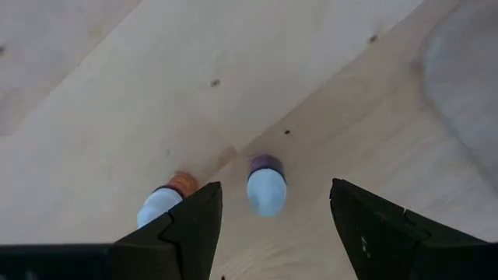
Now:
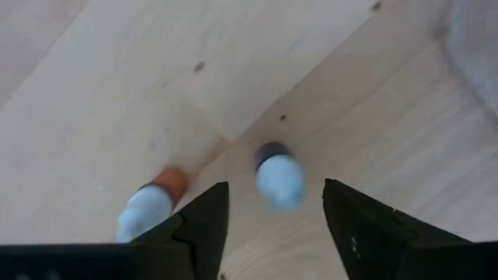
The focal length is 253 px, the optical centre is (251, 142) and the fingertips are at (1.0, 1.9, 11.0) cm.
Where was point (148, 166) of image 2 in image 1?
[161, 172]
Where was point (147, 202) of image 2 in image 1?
[161, 203]
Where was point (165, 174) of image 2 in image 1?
[177, 178]
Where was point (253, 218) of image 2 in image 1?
[256, 223]
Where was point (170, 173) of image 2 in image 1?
[182, 178]
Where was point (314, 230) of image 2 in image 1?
[312, 238]
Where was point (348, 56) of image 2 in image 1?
[345, 82]
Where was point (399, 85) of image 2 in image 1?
[386, 112]
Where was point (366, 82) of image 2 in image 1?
[359, 107]
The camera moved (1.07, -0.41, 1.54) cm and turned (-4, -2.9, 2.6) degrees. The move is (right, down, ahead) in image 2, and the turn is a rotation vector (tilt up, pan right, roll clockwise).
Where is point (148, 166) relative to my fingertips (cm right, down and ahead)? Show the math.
Match in image 1: (161, 172)
Lens distortion: small
Without the rotation = (161, 172) rotated by (4, 2.9, -2.6) degrees = (177, 158)
Parallax in x = 177 − 148 = 29 px
Pixels from centre = 177 − 251 = -74 px
Depth = (focal length × move right − pixels from centre × move ahead) / parallax = (253 × 1.07 − (-74) × 1.54) / 29 = (270.71 − (-113.96)) / 29 = 384.67 / 29 = 13.3 cm
Right of the camera = (x − centre x) × depth / focal length = (148 − 251) × 13.3 / 253 = -5.4 cm
Down from the camera = (y − centre y) × depth / focal length = (166 − 142) × 13.3 / 253 = 1.3 cm
Offset = (right, down, depth) − fingertips = (-5.4, 1.3, 13.3) − (1.0, 1.9, 11.0) = (-6.4, -0.6, 2.3) cm
Between the fingers? no
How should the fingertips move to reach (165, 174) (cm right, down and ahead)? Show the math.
Match in image 1: (177, 178)
Lens distortion: small
Without the rotation = (177, 178) rotated by (4, 2.9, -2.6) degrees = (192, 163)
Parallax in x = 192 − 165 = 27 px
Pixels from centre = 192 − 251 = -59 px
Depth = (focal length × move right − pixels from centre × move ahead) / parallax = (253 × 1.07 − (-59) × 1.54) / 27 = (270.71 − (-90.86)) / 27 = 361.57 / 27 = 13.4 cm
Right of the camera = (x − centre x) × depth / focal length = (165 − 251) × 13.4 / 253 = -4.6 cm
Down from the camera = (y − centre y) × depth / focal length = (174 − 142) × 13.4 / 253 = 1.7 cm
Offset = (right, down, depth) − fingertips = (-4.6, 1.7, 13.4) − (1.0, 1.9, 11.0) = (-5.6, -0.2, 2.4) cm
Between the fingers? no
